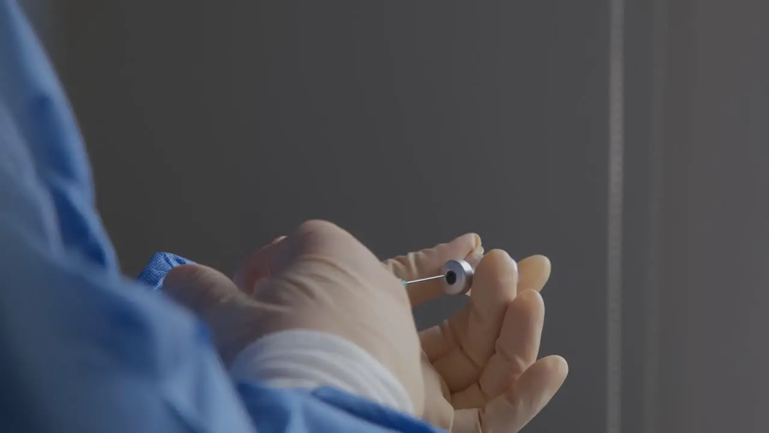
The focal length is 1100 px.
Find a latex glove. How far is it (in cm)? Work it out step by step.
Position in the image: (310, 300)
Edge pixels: (172, 272), (414, 323)
Span in pixels = sqrt((414 - 172)^2 + (323 - 272)^2) = 247 px
Physical span ≈ 10.5 cm
Depth = focal length * physical span / span in pixels = 1100 * 10.5 / 247 = 46.8 cm
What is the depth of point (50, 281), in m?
0.311
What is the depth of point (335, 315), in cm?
44.1
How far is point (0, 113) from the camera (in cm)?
33.2
